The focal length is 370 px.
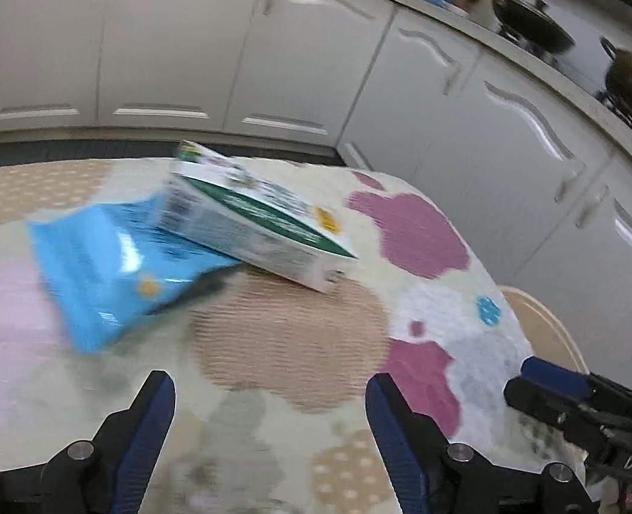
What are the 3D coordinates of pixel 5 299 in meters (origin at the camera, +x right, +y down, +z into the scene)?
(-0.175, 0.020, 0.154)

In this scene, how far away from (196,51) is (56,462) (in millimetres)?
1227

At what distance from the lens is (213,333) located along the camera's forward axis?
19.4 cm

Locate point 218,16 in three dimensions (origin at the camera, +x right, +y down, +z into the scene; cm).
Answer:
(-27.2, -75.6, 94.0)

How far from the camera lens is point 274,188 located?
0.22 metres

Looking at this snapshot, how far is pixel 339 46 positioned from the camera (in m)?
1.14

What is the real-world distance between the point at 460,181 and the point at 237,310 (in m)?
0.85

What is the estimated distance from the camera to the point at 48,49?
78.2 cm

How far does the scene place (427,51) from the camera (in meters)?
0.97

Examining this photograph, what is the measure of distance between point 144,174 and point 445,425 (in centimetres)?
28.4

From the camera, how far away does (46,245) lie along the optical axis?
151 mm

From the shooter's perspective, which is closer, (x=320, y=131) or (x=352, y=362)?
(x=352, y=362)

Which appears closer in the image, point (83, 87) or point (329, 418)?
point (329, 418)

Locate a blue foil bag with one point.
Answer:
[107, 273]

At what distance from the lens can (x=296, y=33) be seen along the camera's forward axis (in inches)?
41.98

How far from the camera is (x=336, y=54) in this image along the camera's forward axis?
1.17m

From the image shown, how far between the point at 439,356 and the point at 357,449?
0.10 metres

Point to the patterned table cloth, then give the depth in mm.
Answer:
(292, 343), 209 mm

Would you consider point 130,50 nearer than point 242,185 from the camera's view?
No
